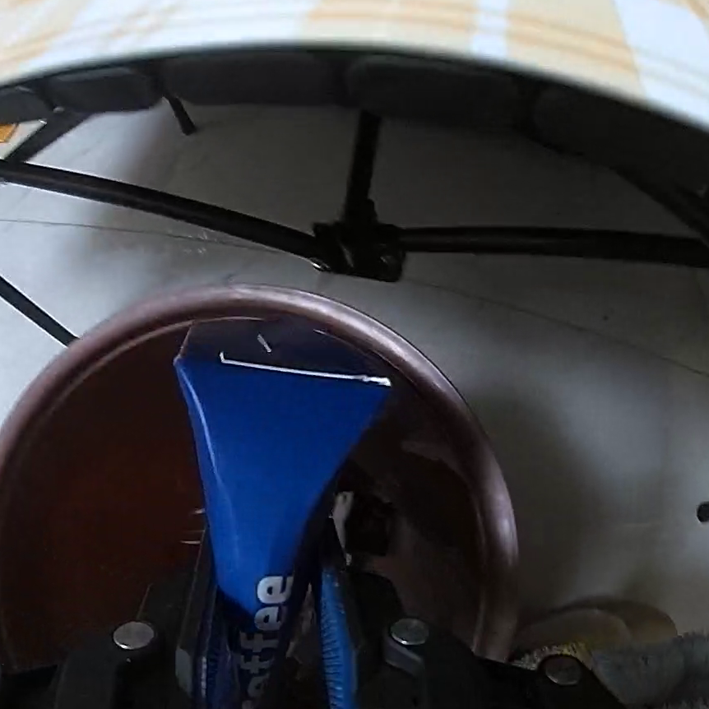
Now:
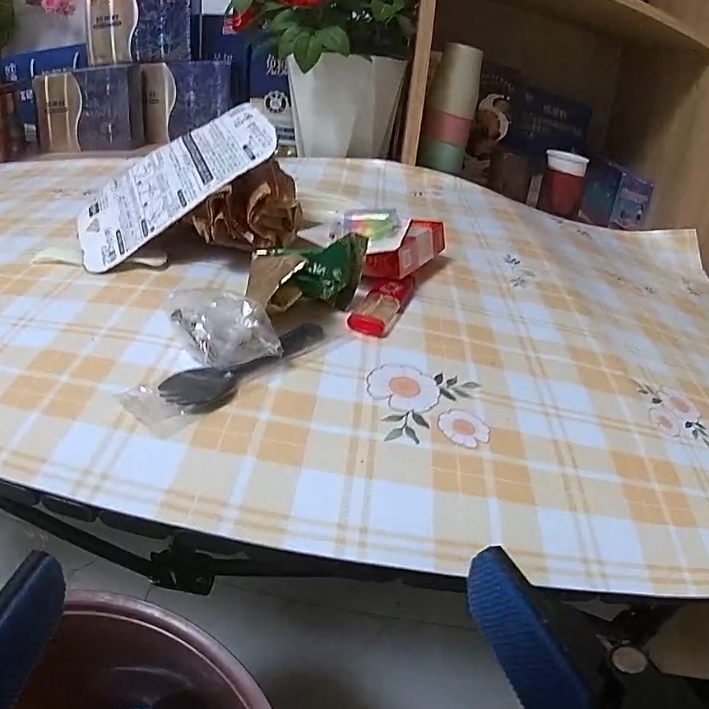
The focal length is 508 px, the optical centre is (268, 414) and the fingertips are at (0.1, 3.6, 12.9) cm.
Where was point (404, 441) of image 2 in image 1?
out of view
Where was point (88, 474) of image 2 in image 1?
[139, 17]
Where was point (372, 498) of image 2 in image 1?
out of view
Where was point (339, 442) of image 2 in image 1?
out of view
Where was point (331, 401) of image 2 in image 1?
out of view
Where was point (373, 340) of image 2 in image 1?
out of view
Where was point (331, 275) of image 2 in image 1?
out of view
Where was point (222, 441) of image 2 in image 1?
out of view
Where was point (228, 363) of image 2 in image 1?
out of view
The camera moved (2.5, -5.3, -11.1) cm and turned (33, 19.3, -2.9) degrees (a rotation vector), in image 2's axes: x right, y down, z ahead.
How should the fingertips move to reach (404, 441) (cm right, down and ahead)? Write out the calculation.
Same point in image 1: out of view, so can't triangulate
Depth by eye ≈ 22.4 cm
Right of the camera ≈ 6.2 cm
Down from the camera ≈ 1.2 cm
Offset = (right, down, depth) − fingertips = (6.2, 1.2, 22.4) − (0.1, 3.6, 12.9) = (6.1, -2.4, 9.5) cm
Between the fingers? no
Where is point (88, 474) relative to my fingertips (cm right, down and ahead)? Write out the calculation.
Same point in image 1: (139, 17)
Lens distortion: too large to triangulate
Depth by eye ≈ 20.0 cm
Right of the camera ≈ -7.5 cm
Down from the camera ≈ 2.5 cm
Offset = (right, down, depth) − fingertips = (-7.5, 2.5, 20.0) − (0.1, 3.6, 12.9) = (-7.6, -1.1, 7.1) cm
Between the fingers? no
